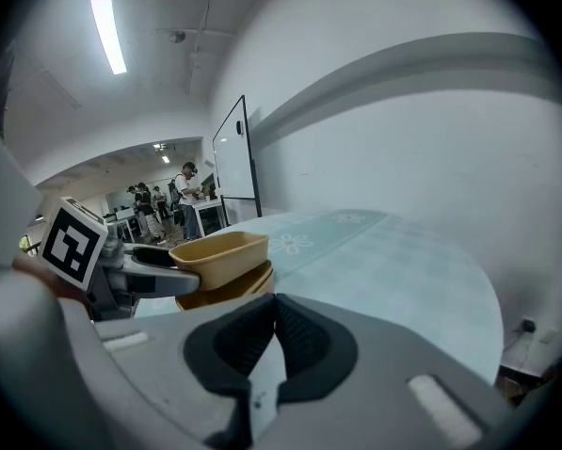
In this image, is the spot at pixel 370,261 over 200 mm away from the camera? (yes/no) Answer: Yes.
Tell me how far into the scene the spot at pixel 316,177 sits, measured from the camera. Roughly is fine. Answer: 984 mm.
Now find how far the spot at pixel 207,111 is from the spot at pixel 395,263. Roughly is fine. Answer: 3857 mm.
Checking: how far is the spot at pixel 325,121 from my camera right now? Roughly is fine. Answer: 780 mm.
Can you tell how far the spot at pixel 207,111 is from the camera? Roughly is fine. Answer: 2414 mm.
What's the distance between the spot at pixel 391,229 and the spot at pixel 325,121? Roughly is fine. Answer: 760 mm.
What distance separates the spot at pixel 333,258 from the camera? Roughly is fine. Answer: 361 mm.
